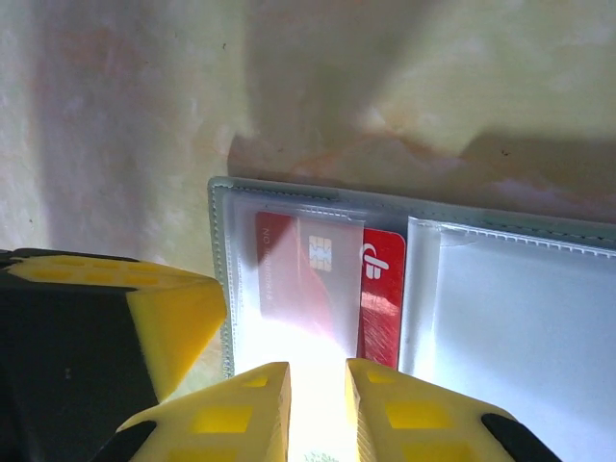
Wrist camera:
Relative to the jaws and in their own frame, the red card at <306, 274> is 0.3 cm to the left, 0.5 cm up and 4.2 cm forward.
